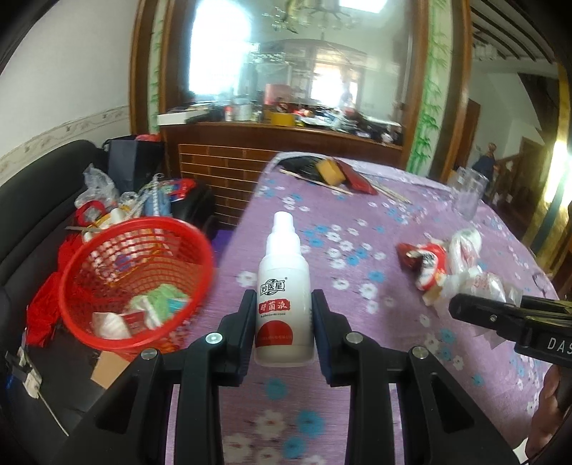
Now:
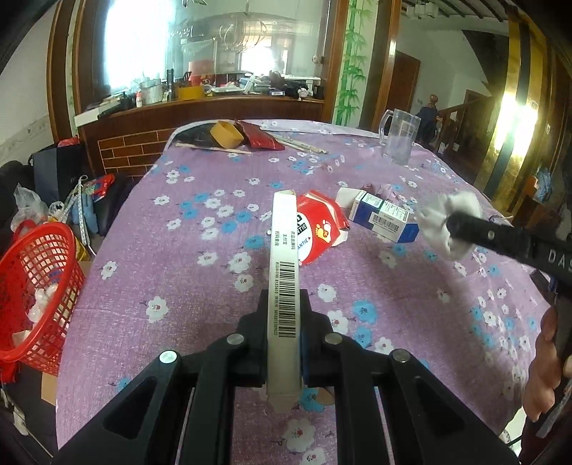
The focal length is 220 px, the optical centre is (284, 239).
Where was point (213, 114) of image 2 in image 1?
[302, 143]
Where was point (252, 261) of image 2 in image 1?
[377, 291]
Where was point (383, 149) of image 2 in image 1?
[453, 204]
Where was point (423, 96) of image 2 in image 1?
[482, 142]
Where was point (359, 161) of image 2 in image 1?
[435, 214]
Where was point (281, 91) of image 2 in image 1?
[366, 133]
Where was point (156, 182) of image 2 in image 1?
[273, 205]
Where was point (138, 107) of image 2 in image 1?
[227, 122]
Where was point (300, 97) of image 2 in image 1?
[384, 142]
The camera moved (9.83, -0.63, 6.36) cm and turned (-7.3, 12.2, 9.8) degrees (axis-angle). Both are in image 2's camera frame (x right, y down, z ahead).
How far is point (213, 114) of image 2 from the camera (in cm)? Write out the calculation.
Same point in image 1: (302, 143)
Lens distortion: too large to triangulate
Depth ≈ 71.8 cm
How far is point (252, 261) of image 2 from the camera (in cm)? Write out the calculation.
Same point in image 1: (377, 291)
Lens distortion: too large to triangulate
Depth ≈ 22.1 cm
